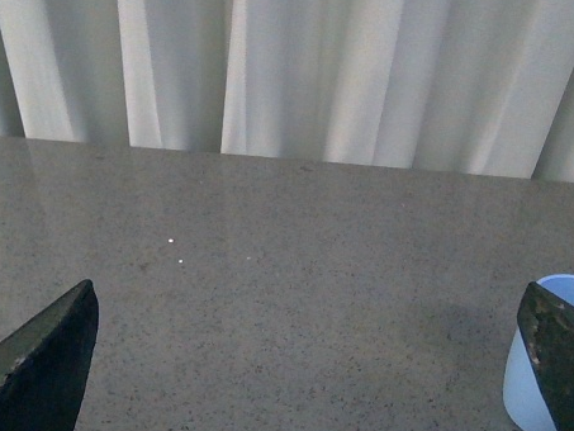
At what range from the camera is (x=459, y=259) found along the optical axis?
53.1 cm

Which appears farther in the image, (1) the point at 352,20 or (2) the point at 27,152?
(2) the point at 27,152

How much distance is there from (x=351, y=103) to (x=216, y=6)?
0.207m

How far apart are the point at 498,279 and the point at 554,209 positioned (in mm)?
176

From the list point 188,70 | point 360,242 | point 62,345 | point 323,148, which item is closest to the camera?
point 62,345

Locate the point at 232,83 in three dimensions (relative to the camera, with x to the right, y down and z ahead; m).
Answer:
(-0.069, -0.168, 0.633)

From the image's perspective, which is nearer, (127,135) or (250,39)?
(250,39)

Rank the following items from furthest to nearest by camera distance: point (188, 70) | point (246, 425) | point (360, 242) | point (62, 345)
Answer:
point (188, 70) → point (360, 242) → point (246, 425) → point (62, 345)

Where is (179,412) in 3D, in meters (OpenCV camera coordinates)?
(-0.078, 0.141, 0.364)

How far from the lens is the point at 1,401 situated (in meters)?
0.067

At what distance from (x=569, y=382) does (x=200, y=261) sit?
437mm

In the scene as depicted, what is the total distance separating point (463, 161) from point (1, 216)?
23.16 inches

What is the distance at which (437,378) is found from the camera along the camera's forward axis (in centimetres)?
40.4

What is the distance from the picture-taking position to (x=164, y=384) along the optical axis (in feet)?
1.254

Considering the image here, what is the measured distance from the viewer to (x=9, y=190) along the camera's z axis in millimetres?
595

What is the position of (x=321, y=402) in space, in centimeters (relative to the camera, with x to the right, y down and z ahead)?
(2.5, 13.7, 37.9)

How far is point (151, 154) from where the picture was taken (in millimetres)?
691

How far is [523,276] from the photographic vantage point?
0.515m

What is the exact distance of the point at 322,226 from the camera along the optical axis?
0.568 meters

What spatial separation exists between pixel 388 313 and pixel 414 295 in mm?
38

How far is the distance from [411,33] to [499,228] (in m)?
0.244

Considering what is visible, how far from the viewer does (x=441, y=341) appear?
0.437 meters

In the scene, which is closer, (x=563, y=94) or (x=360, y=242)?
(x=360, y=242)
